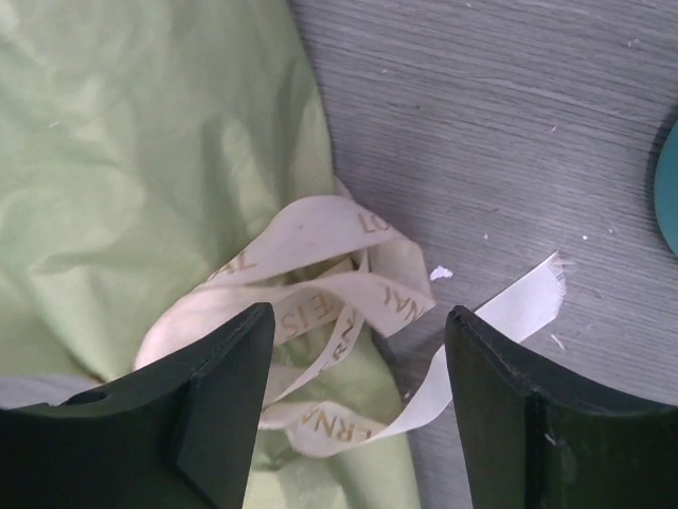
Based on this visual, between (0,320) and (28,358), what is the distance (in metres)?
0.019

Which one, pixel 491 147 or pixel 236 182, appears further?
pixel 491 147

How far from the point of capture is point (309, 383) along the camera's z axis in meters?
0.190

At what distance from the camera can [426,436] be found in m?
0.226

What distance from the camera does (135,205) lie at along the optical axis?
14.4 centimetres

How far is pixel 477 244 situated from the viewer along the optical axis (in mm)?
210

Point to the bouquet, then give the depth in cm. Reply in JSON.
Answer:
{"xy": [82, 159], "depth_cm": 14.0}

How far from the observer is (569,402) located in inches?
2.68

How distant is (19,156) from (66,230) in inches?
0.99

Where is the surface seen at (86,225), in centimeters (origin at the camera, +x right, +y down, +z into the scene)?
(-7.9, -0.9, 14.7)

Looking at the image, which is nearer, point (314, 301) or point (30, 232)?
point (30, 232)

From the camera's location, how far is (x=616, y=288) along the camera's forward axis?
20.4 cm

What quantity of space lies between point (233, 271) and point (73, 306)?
0.057 m

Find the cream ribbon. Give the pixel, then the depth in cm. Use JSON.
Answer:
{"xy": [345, 292], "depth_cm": 17.2}

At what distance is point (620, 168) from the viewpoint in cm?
19.7

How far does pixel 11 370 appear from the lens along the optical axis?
0.598 feet

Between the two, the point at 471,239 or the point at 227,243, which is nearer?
the point at 227,243

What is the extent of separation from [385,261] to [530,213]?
0.071 metres

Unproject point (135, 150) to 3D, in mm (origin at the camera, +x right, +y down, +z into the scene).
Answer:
(-60, -31, 138)
